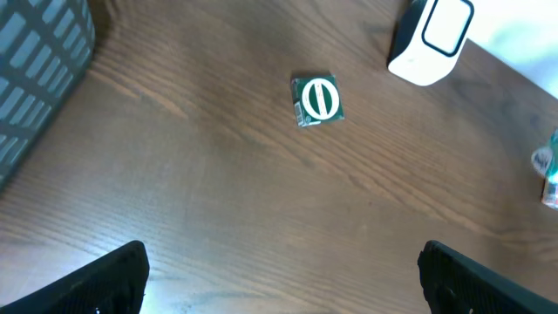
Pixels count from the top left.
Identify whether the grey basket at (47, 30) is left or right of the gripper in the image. For the grey basket at (47, 30), it's left.
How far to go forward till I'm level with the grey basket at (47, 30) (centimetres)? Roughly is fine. Roughly 15 centimetres.
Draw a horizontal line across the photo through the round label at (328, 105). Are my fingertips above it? No.
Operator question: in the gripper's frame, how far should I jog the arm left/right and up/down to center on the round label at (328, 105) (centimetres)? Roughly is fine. Move 7 centimetres to the right and 4 centimetres down.
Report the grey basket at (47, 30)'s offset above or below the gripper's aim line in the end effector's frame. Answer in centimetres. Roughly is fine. Shift 7 centimetres up.
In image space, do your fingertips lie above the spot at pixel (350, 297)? Yes.
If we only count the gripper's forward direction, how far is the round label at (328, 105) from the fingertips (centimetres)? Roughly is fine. About 32 centimetres, forward only.
